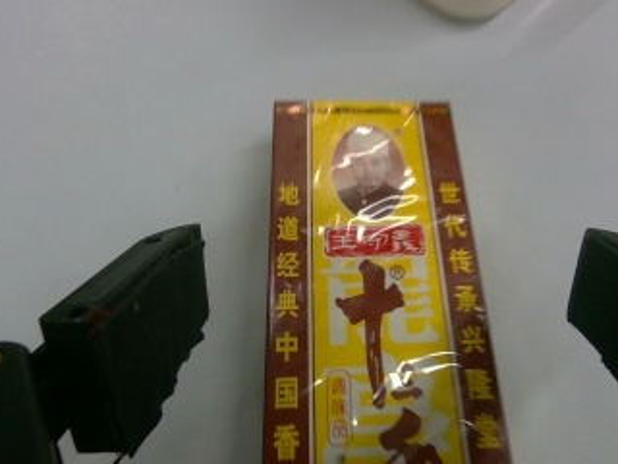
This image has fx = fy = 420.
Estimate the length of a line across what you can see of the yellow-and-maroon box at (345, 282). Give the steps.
Real span ≈ 5.7 cm
Opposite edges: (269, 282), (479, 282)
Span in the image = 479 - 269 = 210 px
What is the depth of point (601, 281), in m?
0.084
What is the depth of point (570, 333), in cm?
13.3
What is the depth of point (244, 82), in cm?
16.9
